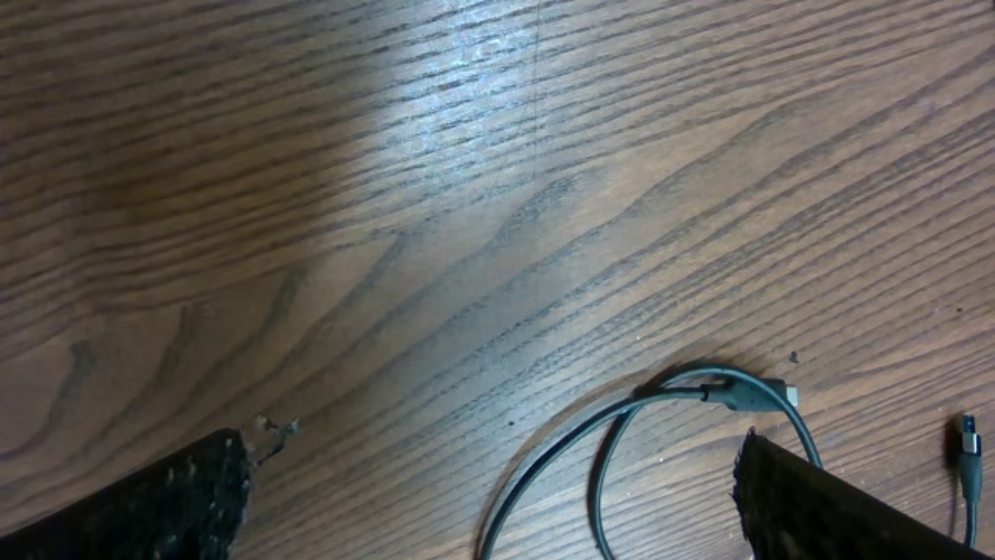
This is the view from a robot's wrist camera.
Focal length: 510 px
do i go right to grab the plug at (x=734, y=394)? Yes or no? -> Yes.
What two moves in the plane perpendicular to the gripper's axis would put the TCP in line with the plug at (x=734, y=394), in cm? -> 9.3 centimetres to the right / 5.5 centimetres down.
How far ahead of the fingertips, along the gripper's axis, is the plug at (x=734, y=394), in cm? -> About 8.7 centimetres.
